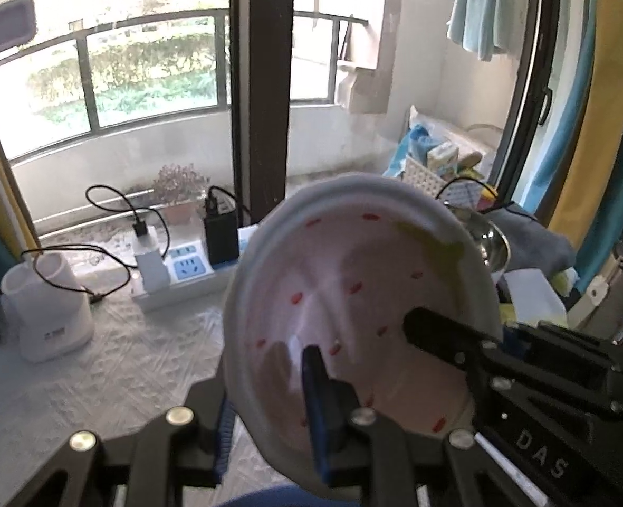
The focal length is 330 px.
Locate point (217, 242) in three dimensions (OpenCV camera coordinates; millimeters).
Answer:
(-102, -13, 343)

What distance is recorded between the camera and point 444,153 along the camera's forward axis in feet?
1.264

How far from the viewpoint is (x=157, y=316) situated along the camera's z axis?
1.070 feet

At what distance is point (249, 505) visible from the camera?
0.138m

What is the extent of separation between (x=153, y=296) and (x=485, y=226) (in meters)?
0.385

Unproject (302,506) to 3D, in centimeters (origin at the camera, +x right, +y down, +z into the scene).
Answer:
(0.0, 14.6, 14.6)

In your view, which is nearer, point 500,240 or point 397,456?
point 397,456

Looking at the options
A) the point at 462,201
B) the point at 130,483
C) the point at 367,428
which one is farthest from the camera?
the point at 462,201

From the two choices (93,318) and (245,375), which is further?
(93,318)

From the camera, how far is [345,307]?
0.156m

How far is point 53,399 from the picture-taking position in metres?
0.220

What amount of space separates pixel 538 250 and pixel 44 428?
638 mm

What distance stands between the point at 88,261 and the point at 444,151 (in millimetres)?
498

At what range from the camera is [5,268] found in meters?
0.263

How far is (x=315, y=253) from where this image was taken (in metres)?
0.141

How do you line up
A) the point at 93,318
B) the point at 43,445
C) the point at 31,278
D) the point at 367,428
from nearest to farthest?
the point at 367,428, the point at 43,445, the point at 31,278, the point at 93,318

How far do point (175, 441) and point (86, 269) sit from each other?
1.277ft

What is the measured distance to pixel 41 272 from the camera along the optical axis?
0.258 meters

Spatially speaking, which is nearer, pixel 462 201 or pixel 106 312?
pixel 106 312

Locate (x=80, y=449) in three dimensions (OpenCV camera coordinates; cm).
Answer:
(-5.5, 4.8, 5.3)

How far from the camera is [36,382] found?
22.6 cm

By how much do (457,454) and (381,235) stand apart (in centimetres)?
10.0

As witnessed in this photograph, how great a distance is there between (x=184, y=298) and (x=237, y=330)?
0.283 m
